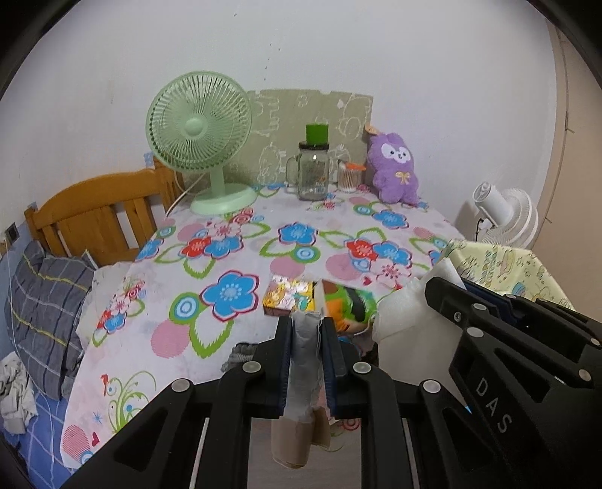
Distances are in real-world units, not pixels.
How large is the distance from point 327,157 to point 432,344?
47.5 cm

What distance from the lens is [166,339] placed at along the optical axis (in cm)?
23.7

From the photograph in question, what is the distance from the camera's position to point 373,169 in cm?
57.5

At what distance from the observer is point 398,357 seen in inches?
5.98

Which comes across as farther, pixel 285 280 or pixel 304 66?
pixel 304 66

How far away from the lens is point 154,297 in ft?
0.944

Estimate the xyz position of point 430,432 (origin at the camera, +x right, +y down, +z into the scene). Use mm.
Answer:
(35, 46, 43)

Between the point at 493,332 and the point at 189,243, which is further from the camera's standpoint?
the point at 189,243

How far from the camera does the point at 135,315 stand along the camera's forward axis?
0.259 m

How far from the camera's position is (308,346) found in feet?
0.350

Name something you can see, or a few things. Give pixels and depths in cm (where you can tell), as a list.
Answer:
- orange-green packet (346, 305): 23.5 cm
- grey-white cloth (302, 361): 10.6 cm
- wooden headboard (98, 210)
- dark grey cloth (241, 352): 19.4 cm
- flowered cloth (301, 240): 40.8 cm
- green fan (203, 139): 35.3 cm

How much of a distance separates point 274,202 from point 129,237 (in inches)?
22.77

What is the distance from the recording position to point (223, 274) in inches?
13.15

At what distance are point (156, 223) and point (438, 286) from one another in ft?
2.638

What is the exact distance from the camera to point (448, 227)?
1.549ft

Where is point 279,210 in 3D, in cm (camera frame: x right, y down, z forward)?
(-5.3, -11.7, 50.6)

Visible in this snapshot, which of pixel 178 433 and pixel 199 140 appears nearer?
pixel 178 433

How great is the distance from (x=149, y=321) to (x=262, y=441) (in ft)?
0.692
